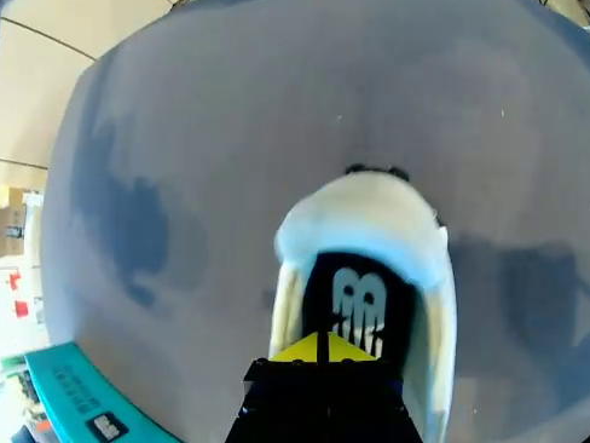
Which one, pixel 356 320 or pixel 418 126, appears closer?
pixel 356 320

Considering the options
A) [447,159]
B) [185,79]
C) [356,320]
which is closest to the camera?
[356,320]

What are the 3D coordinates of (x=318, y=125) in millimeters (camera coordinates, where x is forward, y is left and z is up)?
(188, -17, 74)

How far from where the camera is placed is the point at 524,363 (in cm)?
11.4

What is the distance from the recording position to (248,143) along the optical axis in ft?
0.68

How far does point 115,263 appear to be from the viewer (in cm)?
26.8

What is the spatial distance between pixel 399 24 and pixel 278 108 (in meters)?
0.14

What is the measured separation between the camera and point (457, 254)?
0.15m

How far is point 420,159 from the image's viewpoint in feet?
0.53

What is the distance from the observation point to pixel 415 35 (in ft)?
0.54

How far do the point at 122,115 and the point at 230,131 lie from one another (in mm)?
232

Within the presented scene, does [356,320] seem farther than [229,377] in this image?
No

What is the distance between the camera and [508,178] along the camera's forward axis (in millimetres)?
135

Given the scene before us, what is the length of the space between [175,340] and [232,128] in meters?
0.21

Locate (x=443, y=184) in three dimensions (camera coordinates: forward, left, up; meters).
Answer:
(0.153, -0.101, 0.027)

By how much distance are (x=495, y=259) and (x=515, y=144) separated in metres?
0.09

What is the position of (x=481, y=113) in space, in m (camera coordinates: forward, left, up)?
(0.144, -0.139, 0.087)

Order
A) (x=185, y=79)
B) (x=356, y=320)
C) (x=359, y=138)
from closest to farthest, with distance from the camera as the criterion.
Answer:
(x=356, y=320)
(x=359, y=138)
(x=185, y=79)

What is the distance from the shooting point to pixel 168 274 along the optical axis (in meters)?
0.23

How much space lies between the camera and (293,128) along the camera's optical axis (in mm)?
195

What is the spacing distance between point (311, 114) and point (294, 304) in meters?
0.15

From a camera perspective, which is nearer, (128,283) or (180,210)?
(180,210)

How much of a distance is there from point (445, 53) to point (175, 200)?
0.28m
